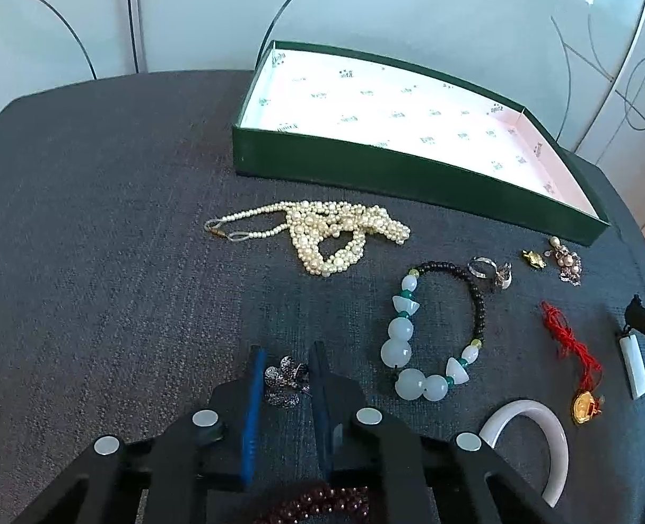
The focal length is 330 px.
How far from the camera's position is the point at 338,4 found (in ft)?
0.942

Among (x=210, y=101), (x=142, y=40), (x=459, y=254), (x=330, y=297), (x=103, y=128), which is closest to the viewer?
(x=330, y=297)

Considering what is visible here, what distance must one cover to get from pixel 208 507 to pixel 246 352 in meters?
0.069

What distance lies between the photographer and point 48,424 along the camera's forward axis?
9.0 centimetres

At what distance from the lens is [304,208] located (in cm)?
18.6

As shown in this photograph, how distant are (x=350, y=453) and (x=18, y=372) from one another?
15.6 centimetres

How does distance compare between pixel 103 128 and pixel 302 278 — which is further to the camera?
pixel 103 128

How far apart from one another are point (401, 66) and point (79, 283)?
1.214 ft

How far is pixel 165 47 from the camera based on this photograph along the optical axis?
30.2 centimetres

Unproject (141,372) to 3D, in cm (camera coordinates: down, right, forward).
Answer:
(4.7, -7.6, 11.7)

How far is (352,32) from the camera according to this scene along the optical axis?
31.8 cm

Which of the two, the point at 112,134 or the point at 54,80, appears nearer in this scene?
the point at 112,134

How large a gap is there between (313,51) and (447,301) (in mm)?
296

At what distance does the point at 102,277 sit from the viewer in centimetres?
13.9

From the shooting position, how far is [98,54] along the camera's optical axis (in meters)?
0.282

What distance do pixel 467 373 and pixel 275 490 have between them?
0.105 metres

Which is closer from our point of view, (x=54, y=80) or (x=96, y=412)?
(x=96, y=412)

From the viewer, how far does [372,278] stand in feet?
0.556

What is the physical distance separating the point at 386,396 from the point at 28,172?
0.298 m

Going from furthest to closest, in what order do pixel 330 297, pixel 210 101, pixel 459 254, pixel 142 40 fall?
pixel 142 40, pixel 210 101, pixel 459 254, pixel 330 297

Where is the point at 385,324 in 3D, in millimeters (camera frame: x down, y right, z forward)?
(30, 31, 155)

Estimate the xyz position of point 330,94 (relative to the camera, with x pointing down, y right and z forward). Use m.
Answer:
(-0.166, 0.011, 0.292)

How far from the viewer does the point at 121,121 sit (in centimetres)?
22.4
